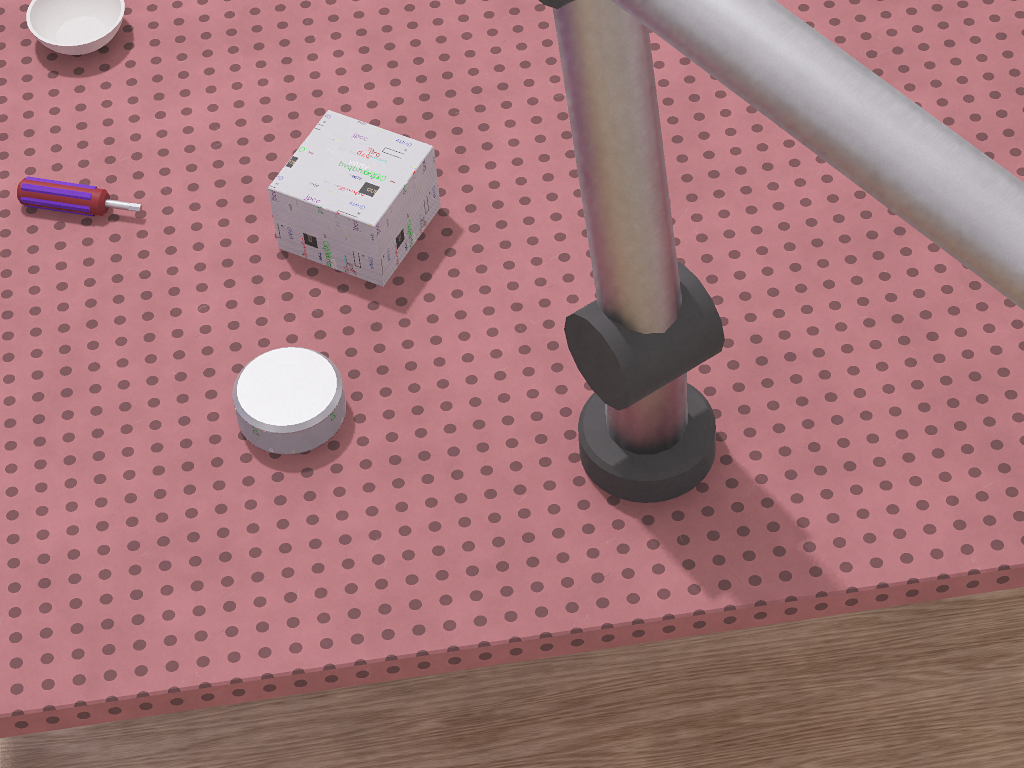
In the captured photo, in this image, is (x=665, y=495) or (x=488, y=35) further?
(x=488, y=35)

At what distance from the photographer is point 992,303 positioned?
213.5 centimetres

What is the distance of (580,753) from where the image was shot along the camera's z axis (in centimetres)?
286.3

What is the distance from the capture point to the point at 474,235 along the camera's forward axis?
7.257ft

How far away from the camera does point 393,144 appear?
7.152 ft

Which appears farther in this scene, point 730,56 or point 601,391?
point 601,391

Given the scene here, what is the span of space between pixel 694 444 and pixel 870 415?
149 millimetres

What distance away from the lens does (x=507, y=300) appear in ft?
7.105

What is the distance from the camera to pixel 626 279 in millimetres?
1877

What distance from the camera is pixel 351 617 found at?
198.2 cm

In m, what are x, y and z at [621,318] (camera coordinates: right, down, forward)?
(0.077, -0.046, 1.906)

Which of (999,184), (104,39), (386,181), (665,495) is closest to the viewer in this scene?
(999,184)

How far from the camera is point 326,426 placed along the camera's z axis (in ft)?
6.786

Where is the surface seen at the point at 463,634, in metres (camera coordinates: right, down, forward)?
(-0.035, 0.182, 1.967)

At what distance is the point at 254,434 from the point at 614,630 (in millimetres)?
322

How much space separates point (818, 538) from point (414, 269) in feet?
1.362

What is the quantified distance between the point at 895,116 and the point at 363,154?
2.200ft
